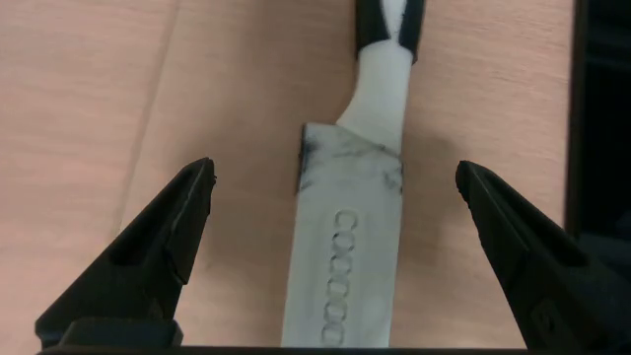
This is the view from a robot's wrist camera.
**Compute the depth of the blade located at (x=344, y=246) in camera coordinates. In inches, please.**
4.5

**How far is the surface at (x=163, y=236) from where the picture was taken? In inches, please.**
3.4

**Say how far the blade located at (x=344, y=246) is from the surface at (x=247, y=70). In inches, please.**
3.6

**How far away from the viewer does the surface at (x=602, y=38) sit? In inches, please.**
5.8

